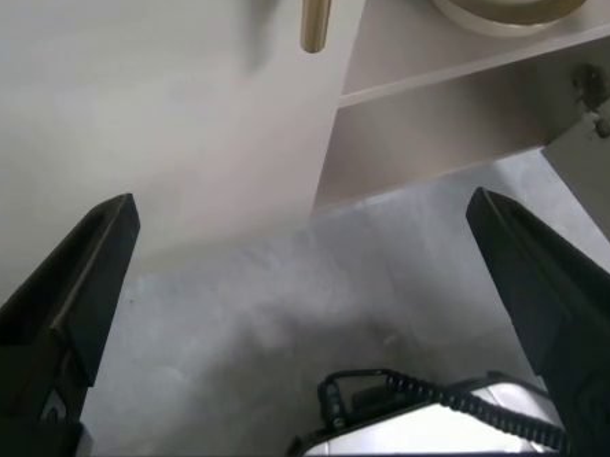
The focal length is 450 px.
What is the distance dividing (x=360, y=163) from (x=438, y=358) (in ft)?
1.10

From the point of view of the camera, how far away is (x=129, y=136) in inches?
10.72

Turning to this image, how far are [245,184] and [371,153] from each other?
31.4 centimetres

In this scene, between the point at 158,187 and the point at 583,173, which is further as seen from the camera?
the point at 583,173

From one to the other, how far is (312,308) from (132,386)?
0.997 feet

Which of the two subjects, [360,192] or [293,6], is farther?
[360,192]

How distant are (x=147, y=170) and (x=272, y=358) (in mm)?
458

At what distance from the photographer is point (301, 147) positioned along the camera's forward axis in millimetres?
382

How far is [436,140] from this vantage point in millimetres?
693

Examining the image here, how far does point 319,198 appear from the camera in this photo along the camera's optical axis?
0.65 metres

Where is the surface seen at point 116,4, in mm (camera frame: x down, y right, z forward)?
(-93, -78, 178)

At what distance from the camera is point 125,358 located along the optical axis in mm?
677

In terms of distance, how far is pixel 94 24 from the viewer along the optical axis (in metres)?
0.18

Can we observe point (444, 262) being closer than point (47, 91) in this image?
No

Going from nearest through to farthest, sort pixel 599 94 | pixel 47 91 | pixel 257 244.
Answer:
pixel 47 91 → pixel 599 94 → pixel 257 244

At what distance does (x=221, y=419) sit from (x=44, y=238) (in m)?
0.42

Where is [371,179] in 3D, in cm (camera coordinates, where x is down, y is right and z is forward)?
(-7.3, 9.7, 66.9)

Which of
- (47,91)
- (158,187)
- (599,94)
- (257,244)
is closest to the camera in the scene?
(47,91)

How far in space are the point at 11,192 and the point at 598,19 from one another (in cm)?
49.4

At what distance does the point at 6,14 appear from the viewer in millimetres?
164

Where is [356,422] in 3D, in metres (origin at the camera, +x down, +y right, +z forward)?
(0.204, 0.054, 0.478)

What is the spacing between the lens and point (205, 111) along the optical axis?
277mm

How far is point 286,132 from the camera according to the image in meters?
0.34
